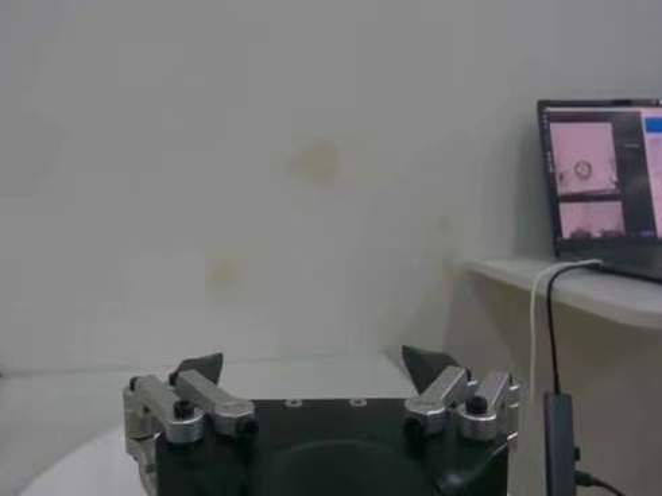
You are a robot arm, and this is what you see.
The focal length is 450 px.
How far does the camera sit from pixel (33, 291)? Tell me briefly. The depth is 65 cm.
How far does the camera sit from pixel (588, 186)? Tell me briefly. The depth is 74 cm.
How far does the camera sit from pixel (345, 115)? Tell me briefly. The depth is 72 cm.
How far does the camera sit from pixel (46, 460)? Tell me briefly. The depth is 44 cm.
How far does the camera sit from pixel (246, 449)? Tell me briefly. The depth is 14 cm.
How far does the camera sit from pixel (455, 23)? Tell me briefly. The depth is 74 cm.
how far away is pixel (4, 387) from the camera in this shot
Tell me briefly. The depth is 61 cm.
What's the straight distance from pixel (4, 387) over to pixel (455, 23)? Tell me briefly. Around 90 cm.
